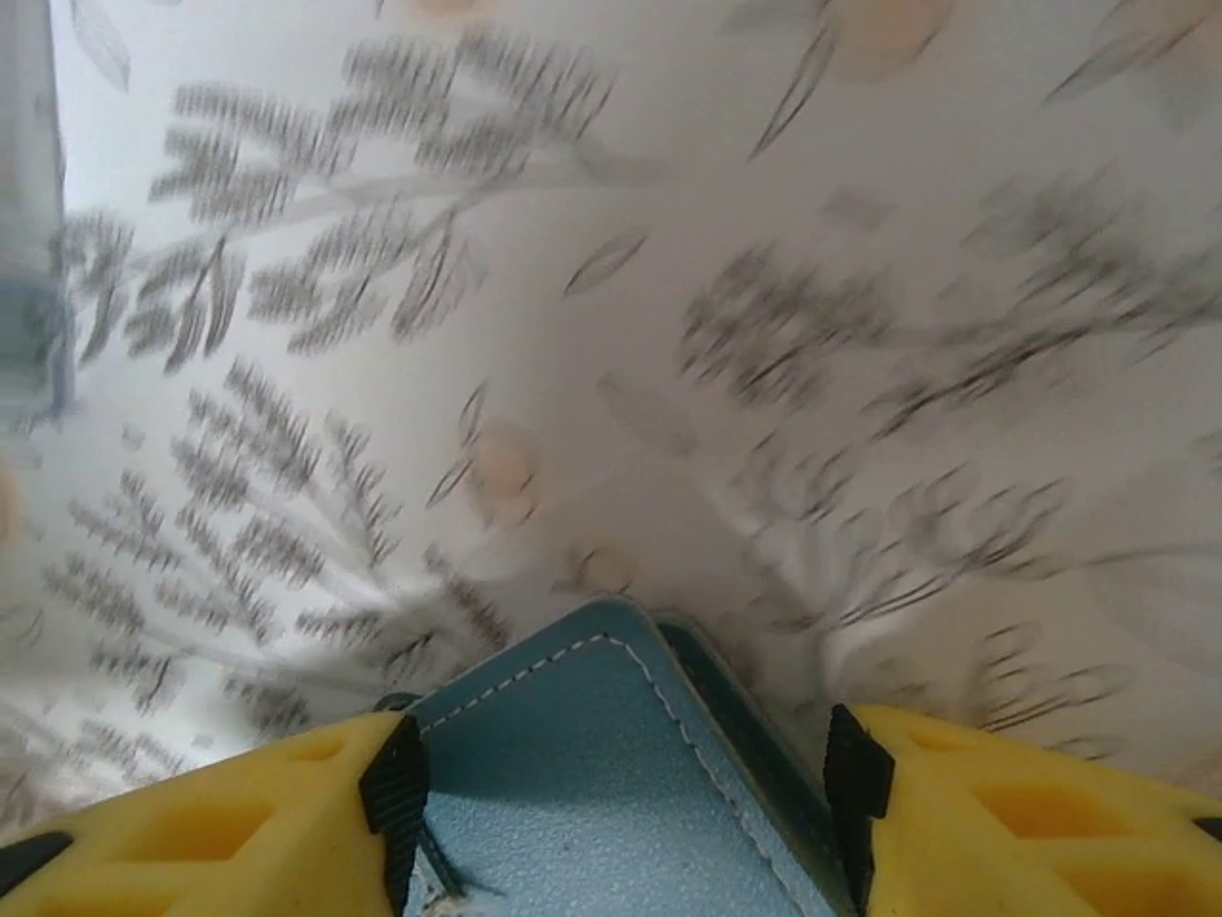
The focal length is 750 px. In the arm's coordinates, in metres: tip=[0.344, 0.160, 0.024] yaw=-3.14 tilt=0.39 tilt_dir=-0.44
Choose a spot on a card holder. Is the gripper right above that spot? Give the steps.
Card holder: pixel (613, 778)
Where the gripper would land: (626, 742)
Gap right in the image: about -0.001 m
Gap up in the image: about -0.003 m
Image right, in the arm's axes = (cos(yaw), sin(yaw)) = (cos(-3.14), sin(-3.14)) = (-1.000, -0.002)
Image up, in the arm's axes = (-sin(yaw), cos(yaw)) = (0.002, -1.000)
Move = gap right * image right + gap up * image up = -0.001 * (-1.000, -0.002) + (-0.003) * (0.002, -1.000) = (0.001, 0.003) m
Goal = tip + move = (0.344, 0.160) + (0.001, 0.003) = (0.345, 0.163) m
Distance to move = sqrt(0.001^2 + 0.003^2) = 0.003 m
Lined up (within 0.02 m)? 0.003 < 0.02, so yes
